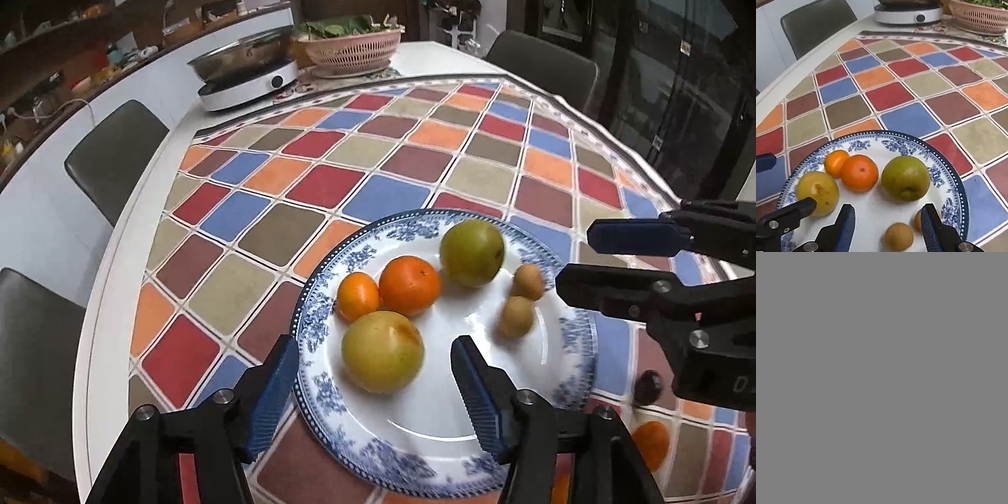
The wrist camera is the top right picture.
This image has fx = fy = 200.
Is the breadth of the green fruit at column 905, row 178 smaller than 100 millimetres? Yes
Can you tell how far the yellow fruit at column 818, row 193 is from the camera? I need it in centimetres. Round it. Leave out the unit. 19
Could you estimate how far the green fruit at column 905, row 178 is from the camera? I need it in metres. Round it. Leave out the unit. 0.19
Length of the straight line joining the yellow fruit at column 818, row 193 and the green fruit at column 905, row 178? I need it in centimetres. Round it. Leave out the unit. 9
